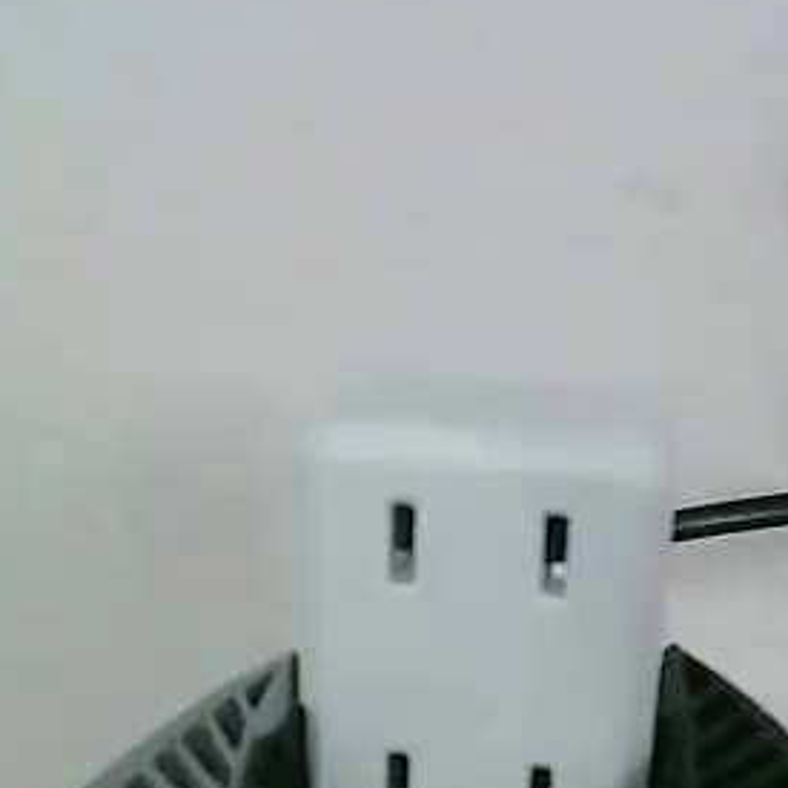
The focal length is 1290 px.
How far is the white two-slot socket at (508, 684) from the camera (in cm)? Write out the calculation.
True span ≈ 3.1 cm
Opposite edges: (304, 682), (654, 687)
Span in the image = sqrt((654 - 304)^2 + (687 - 682)^2) = 350 px
Depth = focal length * true span / span in the image = 1290 * 3.1 / 350 = 11.4 cm
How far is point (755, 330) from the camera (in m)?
0.207
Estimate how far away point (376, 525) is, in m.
0.112
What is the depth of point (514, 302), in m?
0.216
